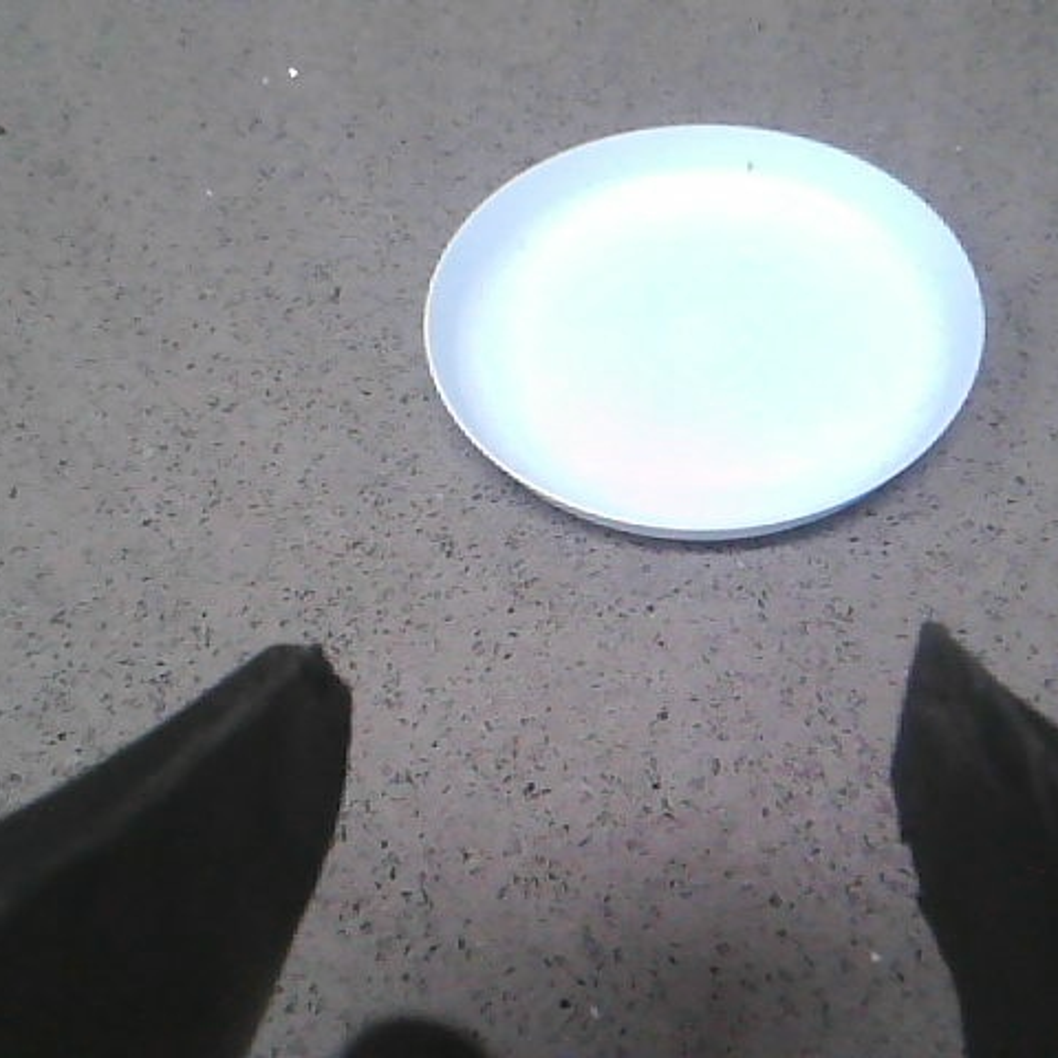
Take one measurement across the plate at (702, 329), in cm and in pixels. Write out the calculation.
Physical span ≈ 18.1 cm
Opposite edges: (426, 332), (981, 332)
Span in the image = 981 − 426 = 555 px
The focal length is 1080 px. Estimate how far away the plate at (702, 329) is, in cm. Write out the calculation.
Distance from the camera = focal length × physical span / span in the image = 1080 × 18.1 / 555 = 35.2 cm
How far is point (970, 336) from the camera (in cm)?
35.0
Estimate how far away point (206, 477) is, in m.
0.35
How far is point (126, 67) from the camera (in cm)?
48.8
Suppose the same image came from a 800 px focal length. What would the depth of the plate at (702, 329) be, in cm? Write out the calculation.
Distance from the camera = focal length × physical span / span in the image = 800 × 18.1 / 555 = 26.1 cm
